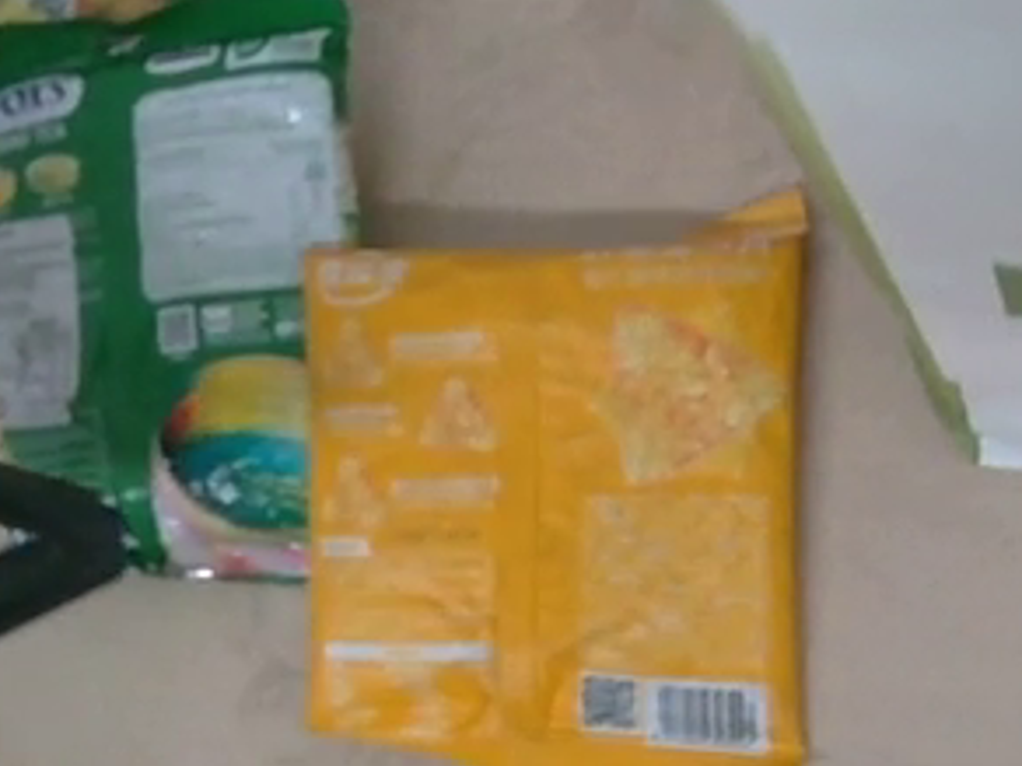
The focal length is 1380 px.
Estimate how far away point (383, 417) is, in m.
0.355
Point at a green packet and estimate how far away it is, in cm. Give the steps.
Position in the image: (155, 173)
Edge pixels: (142, 18), (163, 567)
Apparent size = sqrt((163 - 142)^2 + (567 - 18)^2) = 549 px
True size: about 15.5 cm
Depth = focal length * true size / apparent size = 1380 * 15.5 / 549 = 39.0 cm
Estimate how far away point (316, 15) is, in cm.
37.6
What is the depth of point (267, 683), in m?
0.391
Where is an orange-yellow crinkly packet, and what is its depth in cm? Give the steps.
Position in the image: (554, 438)
Edge pixels: (313, 493), (792, 493)
Apparent size = 792 - 313 = 479 px
True size: about 12.5 cm
Depth = focal length * true size / apparent size = 1380 * 12.5 / 479 = 36.0 cm
